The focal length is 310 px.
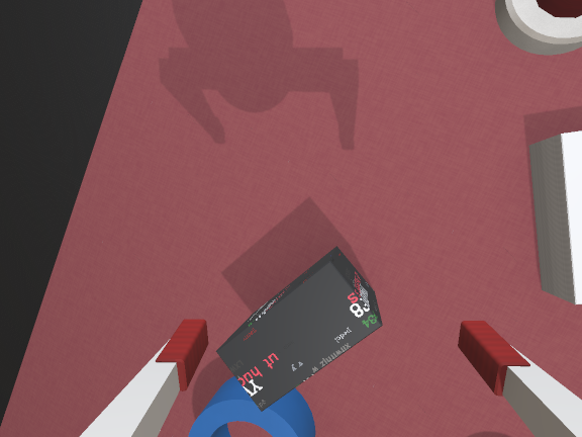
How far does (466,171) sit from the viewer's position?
26.9 centimetres

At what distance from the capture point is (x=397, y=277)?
0.930 ft

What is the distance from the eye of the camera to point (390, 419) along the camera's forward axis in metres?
0.288

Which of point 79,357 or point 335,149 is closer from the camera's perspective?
point 335,149

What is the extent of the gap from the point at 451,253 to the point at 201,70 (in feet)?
0.992

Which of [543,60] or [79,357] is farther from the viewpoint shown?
[79,357]

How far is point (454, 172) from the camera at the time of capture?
0.271 meters

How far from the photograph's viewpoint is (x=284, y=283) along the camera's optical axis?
0.306 metres

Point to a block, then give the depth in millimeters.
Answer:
(576,214), 217 millimeters

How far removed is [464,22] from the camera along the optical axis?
0.267m

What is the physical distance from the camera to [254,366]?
0.222m

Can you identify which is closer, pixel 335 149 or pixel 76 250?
pixel 335 149

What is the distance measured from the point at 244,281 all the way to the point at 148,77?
0.789 ft

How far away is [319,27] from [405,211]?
0.191 meters

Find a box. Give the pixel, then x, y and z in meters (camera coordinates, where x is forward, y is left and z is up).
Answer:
(302,329), at (0.214, -0.008, -0.079)

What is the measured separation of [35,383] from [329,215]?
0.418 m

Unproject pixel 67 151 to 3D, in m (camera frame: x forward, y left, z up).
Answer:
(1.390, 1.011, 0.301)

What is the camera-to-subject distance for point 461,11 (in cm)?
26.7

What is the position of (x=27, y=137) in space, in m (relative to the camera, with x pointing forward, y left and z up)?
(1.433, 1.224, 0.375)
